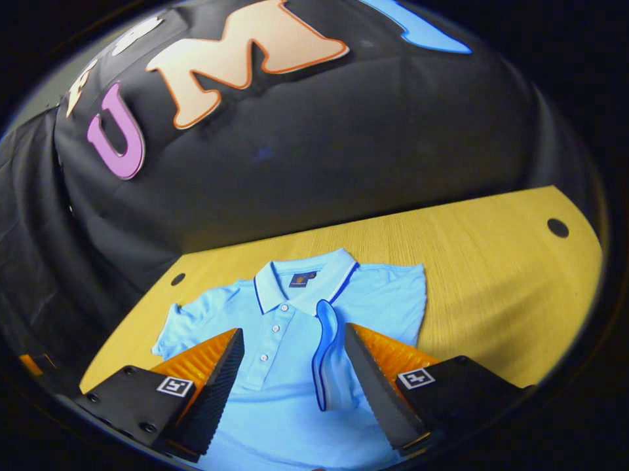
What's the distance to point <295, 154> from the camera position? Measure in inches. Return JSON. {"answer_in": 13.5}
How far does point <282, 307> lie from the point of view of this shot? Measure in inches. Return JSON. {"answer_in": 11.0}
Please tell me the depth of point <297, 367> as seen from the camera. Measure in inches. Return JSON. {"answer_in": 7.2}
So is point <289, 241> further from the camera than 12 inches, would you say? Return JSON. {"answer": true}
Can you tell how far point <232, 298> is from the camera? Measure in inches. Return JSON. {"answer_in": 13.2}
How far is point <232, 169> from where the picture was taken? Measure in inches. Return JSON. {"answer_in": 14.7}
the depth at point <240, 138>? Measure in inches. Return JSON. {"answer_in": 13.0}
